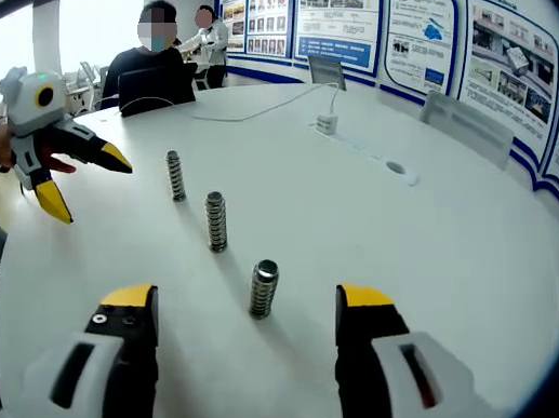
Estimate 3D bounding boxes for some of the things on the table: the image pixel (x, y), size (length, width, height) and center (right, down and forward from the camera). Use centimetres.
1. metal spring: [265, 273], [1.3, 1.1, 5.8], [-1.0, 5.5, 13.9] cm
2. metal spring: [215, 209], [1.5, 0.8, 5.8], [-5.0, 1.4, 18.0] cm

